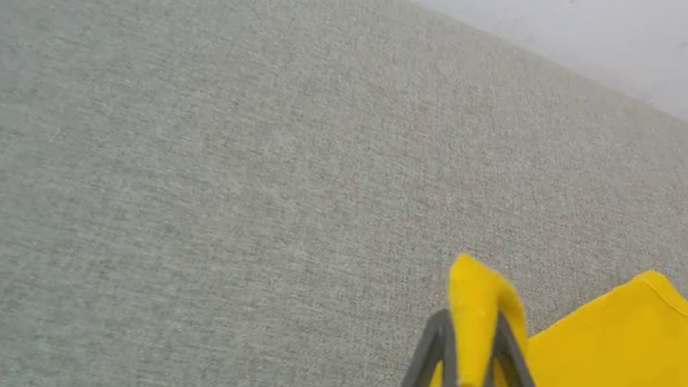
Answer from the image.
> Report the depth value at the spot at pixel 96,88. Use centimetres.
21.2
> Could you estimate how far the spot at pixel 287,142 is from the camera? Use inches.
8.4
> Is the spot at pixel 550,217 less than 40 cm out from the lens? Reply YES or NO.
YES
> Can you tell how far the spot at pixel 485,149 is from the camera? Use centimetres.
24.1
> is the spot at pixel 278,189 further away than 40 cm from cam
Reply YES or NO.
NO
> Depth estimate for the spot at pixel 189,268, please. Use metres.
0.172
